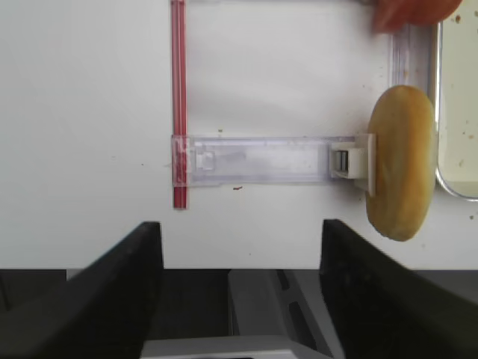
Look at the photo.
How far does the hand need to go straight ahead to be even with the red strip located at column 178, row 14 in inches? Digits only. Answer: 7.6
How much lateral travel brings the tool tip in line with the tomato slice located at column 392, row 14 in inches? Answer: right by 3.8
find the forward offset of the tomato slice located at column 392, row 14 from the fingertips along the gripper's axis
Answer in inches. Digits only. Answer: 5.8
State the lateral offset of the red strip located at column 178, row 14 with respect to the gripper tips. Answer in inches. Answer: left by 1.8
